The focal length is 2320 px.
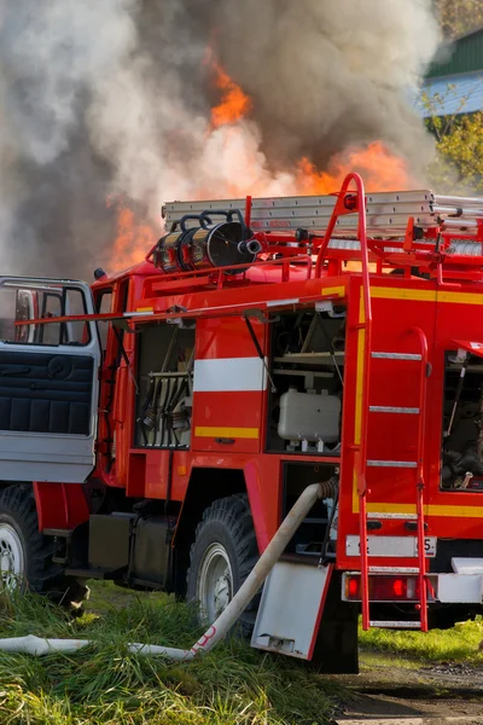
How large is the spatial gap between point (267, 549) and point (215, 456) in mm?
2124

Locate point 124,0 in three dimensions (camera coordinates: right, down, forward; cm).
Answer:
(-165, -511, 3283)

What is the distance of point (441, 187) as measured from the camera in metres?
39.6

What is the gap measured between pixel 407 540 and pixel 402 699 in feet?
7.05

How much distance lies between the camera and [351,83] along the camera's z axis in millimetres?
31723

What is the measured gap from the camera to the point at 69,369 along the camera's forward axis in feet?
63.8

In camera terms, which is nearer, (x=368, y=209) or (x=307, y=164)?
(x=368, y=209)

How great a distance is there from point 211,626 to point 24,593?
3.81 metres

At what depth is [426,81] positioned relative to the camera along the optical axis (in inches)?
1793

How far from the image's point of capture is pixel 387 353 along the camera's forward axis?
13194mm

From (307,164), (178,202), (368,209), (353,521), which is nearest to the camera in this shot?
(353,521)

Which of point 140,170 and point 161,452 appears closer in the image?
point 161,452

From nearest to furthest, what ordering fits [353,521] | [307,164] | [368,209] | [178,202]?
[353,521], [368,209], [178,202], [307,164]

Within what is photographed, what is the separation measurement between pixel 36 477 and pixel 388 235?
483 cm

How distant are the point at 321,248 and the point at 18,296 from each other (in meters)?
6.16

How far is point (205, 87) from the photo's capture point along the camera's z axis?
31485 mm

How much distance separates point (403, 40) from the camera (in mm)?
33440

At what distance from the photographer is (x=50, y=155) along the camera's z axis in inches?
1275

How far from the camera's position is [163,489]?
1701cm

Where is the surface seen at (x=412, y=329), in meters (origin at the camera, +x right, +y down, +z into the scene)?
(0.98, -0.19, 13.27)

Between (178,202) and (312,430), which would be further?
(178,202)

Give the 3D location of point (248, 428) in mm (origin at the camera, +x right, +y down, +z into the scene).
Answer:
(43, 424, 14963)

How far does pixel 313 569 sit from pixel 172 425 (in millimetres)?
4052
